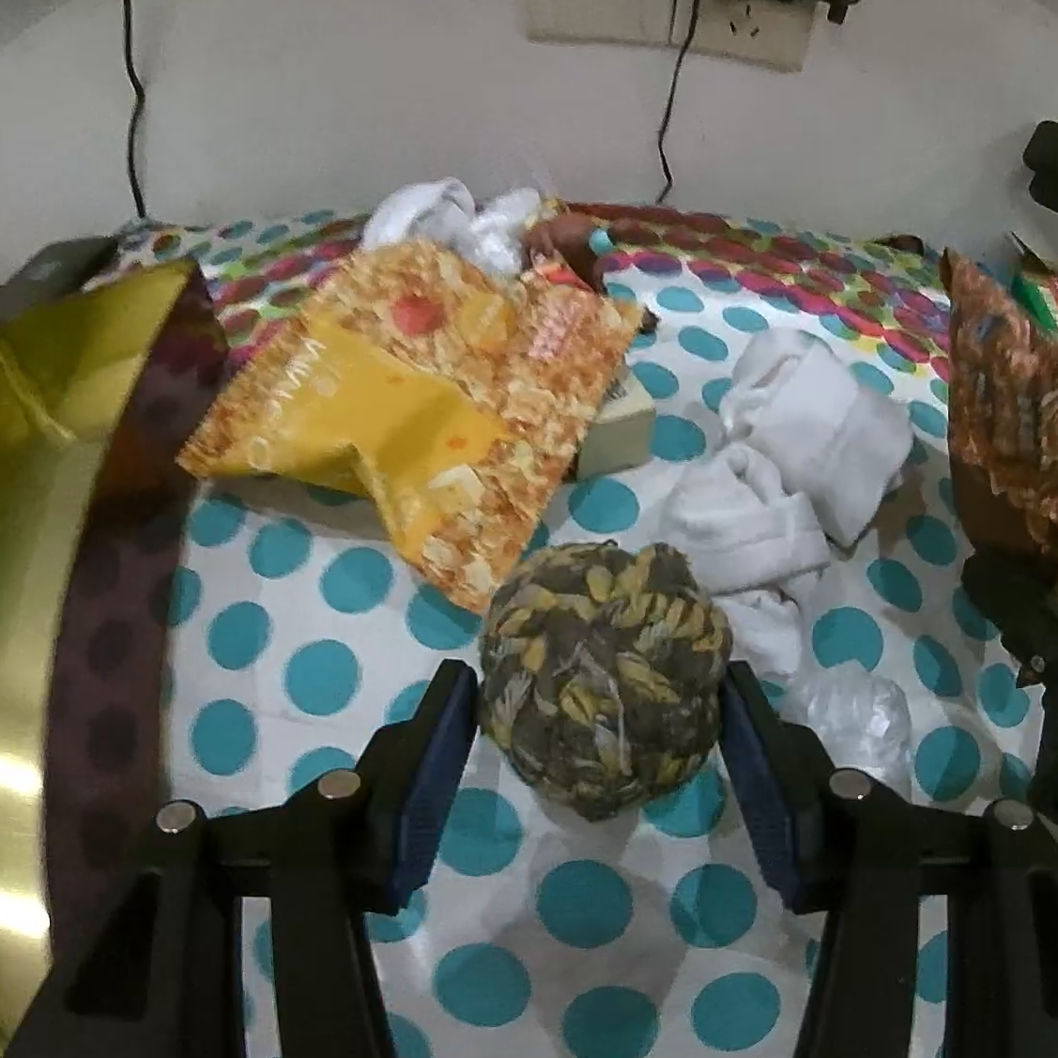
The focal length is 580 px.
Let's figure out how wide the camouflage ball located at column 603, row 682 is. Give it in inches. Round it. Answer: 2 in
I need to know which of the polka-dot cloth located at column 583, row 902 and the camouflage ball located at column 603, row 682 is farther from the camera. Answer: the polka-dot cloth
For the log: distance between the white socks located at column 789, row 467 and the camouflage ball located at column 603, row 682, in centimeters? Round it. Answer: 11 cm
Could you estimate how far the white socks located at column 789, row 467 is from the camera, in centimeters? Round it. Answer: 18 cm
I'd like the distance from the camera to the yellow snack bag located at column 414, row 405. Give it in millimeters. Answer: 169 mm
